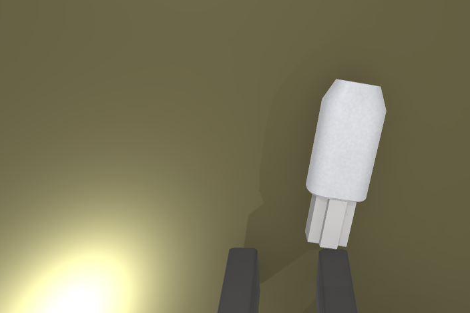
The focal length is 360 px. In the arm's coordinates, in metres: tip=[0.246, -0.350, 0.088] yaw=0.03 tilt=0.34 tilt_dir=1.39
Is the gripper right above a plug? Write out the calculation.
Plug: at (342, 159)
Spot straight below the gripper: (286, 259)
Gap right in the image ≈ 0.014 m
Gap up in the image ≈ 0.037 m
Image right, in the arm's axes = (cos(yaw), sin(yaw)) = (cos(0.03), sin(0.03)) = (1.000, 0.030)
Image up, in the arm's axes = (-sin(yaw), cos(yaw)) = (-0.030, 1.000)
Move = gap right · image right + gap up · image up = 0.014 · (1.000, 0.030) + 0.037 · (-0.030, 1.000) = (0.013, 0.037) m
New position = tip + move = (0.246, -0.350) + (0.013, 0.037) = (0.259, -0.313) m
Length of the move = √(0.013² + 0.037²) = 0.039 m
Lined up (within 0.02 m)? 0.039 ≥ 0.02, so no
